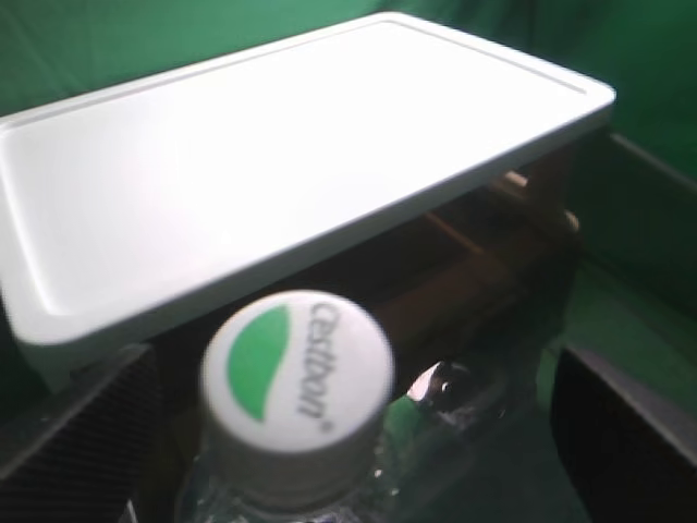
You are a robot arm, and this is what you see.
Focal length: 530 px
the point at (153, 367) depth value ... 0.12 m
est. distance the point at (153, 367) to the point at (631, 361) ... 0.54 m
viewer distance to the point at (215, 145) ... 0.31 m
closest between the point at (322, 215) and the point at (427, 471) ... the point at (322, 215)
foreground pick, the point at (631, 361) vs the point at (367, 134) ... the point at (367, 134)
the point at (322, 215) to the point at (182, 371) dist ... 0.10 m
